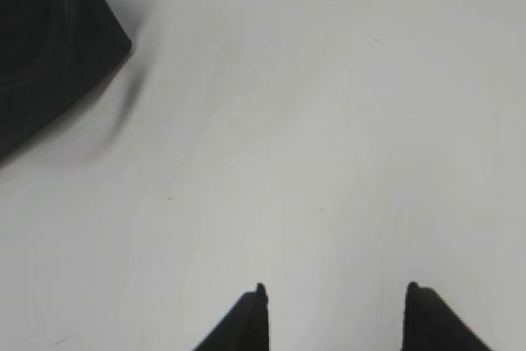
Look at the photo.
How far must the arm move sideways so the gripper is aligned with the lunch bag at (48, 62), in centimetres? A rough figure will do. Measured left/right from the fingertips, the lunch bag at (48, 62) sits 19 cm left.
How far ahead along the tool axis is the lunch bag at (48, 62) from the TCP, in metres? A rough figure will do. Only counting the approach direction, the lunch bag at (48, 62) is forward of the fingertip plane by 0.29 m.
